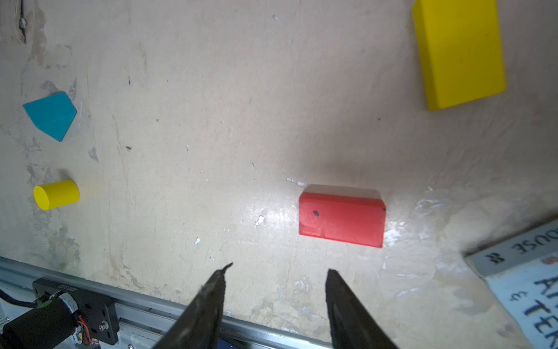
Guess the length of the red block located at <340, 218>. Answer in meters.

I'd say 0.06 meters.

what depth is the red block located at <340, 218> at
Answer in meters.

Roughly 0.14 meters from the viewpoint.

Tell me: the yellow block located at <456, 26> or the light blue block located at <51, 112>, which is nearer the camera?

The yellow block is nearer.

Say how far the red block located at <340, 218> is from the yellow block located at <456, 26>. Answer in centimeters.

Roughly 12 centimeters.

